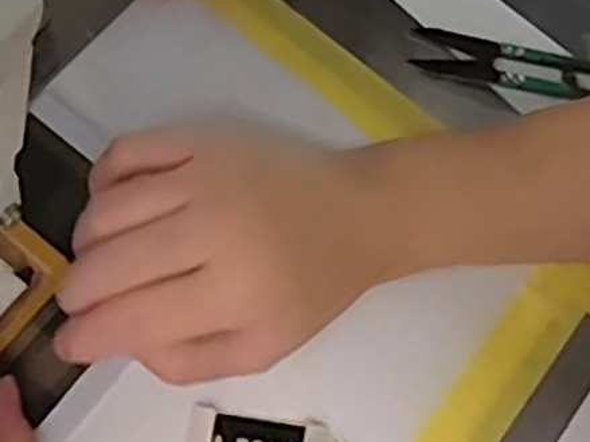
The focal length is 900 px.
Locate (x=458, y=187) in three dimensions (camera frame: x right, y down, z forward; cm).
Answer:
(5.8, -1.3, 32.6)

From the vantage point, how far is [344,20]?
0.385 meters

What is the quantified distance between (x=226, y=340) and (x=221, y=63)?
0.132 meters

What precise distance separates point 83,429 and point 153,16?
170 mm

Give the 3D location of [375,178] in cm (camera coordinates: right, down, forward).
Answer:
(2.9, -1.6, 32.6)

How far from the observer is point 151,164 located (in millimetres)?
295

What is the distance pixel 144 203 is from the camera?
28.8 cm

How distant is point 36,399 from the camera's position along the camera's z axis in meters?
0.329

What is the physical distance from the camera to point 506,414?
0.347m

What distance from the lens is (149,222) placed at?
11.25 inches

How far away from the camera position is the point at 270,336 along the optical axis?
0.960 ft

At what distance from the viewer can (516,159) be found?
328 mm

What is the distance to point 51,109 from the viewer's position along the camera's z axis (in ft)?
1.169

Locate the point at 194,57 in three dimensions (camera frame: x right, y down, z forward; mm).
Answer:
(-42, -69, 374)

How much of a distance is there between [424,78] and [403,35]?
0.070 feet
